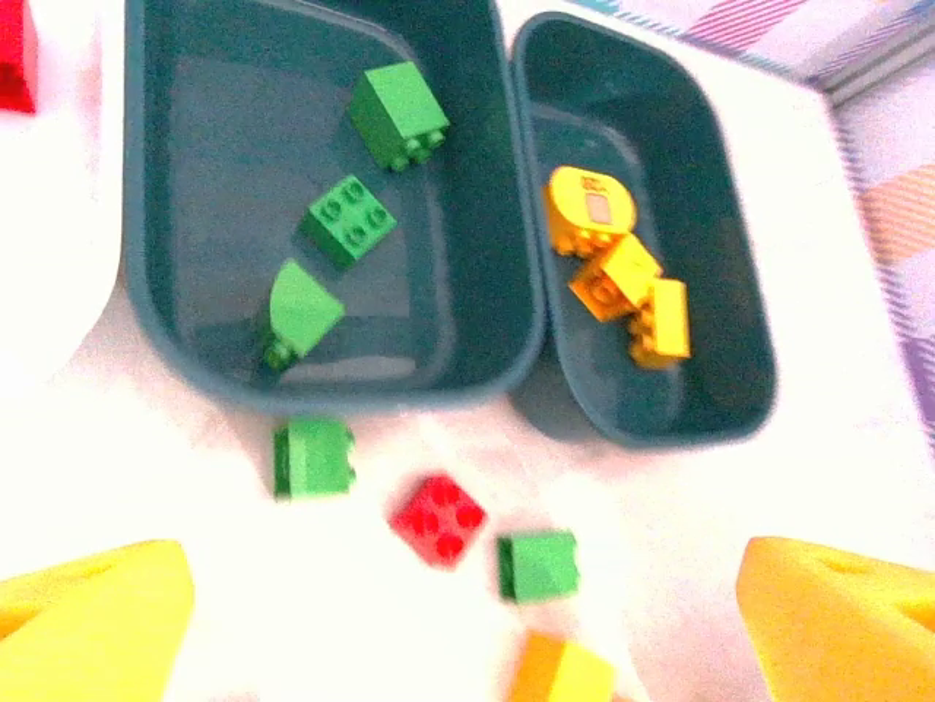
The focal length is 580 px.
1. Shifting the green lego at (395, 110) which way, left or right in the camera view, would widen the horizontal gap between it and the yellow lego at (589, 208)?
left
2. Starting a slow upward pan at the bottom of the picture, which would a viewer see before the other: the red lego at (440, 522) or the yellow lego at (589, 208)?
the red lego
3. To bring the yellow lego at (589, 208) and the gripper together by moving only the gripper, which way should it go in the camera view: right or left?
right
